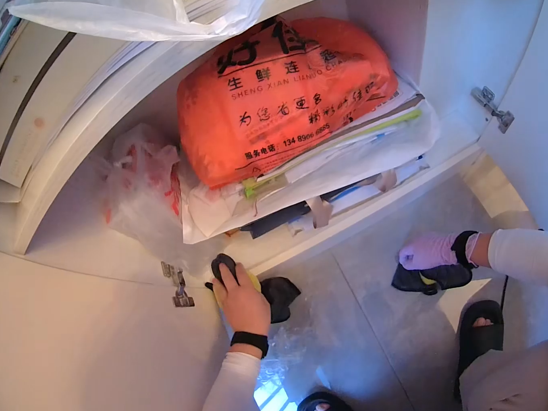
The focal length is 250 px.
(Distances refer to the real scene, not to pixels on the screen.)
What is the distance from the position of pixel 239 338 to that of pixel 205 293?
165 mm

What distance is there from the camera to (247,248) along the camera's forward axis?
0.529 m

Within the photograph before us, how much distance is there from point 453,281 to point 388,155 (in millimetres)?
344

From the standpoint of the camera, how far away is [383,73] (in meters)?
0.285

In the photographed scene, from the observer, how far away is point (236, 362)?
1.022 feet

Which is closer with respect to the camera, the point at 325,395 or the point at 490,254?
the point at 490,254

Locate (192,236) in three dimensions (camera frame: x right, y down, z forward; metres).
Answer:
(-0.137, 0.050, 0.398)

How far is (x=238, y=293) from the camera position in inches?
17.05

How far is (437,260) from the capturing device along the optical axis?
1.197ft

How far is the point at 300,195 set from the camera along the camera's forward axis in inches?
15.23

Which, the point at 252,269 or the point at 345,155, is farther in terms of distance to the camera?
the point at 252,269

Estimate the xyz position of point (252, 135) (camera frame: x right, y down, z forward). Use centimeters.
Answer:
(-2.8, -8.7, 30.0)

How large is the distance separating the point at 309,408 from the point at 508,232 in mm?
556

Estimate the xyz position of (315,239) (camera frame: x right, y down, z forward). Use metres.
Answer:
(0.087, 0.071, 0.511)

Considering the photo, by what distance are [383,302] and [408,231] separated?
17.7 centimetres

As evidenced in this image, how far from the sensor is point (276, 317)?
20.65 inches

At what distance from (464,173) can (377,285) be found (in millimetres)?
468

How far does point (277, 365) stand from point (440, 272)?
42.6cm

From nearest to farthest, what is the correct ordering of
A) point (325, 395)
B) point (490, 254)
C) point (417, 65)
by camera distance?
1. point (490, 254)
2. point (417, 65)
3. point (325, 395)

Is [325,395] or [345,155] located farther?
[325,395]

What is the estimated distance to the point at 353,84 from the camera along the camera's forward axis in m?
0.277

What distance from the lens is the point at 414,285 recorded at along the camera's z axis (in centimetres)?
47.1

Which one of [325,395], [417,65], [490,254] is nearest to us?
[490,254]
